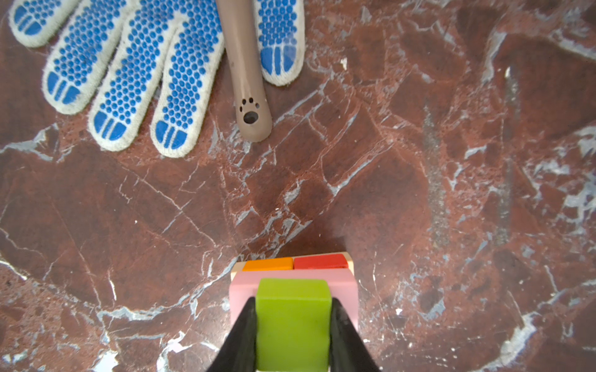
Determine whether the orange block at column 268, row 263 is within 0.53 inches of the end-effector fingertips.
No.
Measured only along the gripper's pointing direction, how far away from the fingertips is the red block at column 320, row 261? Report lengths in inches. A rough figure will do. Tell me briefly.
Estimated 1 inch.
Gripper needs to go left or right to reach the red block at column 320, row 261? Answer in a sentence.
It's right for the red block at column 320, row 261.
